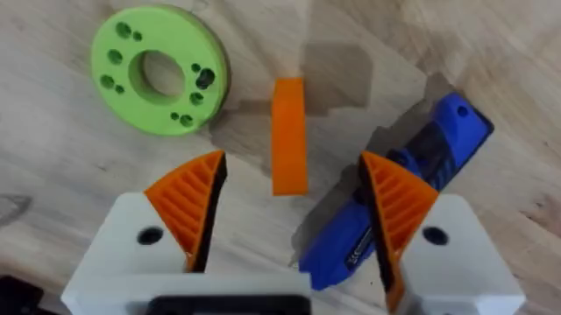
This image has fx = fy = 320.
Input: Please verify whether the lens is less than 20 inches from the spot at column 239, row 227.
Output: Yes
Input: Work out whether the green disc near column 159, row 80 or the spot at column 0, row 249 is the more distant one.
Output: The spot at column 0, row 249
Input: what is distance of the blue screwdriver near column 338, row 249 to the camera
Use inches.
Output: Around 10.2 inches
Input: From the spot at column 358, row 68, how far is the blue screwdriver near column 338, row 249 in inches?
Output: Around 5.6 inches
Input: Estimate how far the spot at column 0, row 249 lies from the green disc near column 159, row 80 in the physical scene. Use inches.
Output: Around 10.3 inches
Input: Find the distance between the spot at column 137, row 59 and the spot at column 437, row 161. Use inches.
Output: Around 8.5 inches
